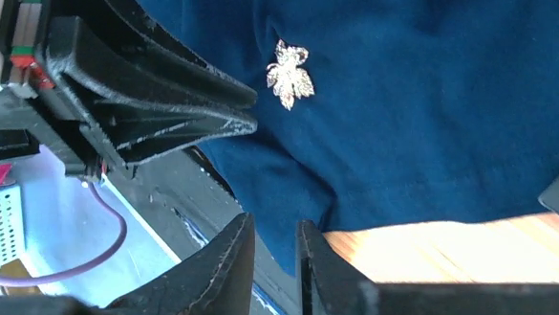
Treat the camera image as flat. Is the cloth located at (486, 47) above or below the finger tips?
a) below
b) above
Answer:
b) above
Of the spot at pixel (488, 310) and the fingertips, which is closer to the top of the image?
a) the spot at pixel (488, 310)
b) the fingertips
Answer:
b) the fingertips
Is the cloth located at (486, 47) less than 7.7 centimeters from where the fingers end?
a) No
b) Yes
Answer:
a) No
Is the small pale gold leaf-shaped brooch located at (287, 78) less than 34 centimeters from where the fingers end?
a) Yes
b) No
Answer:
a) Yes
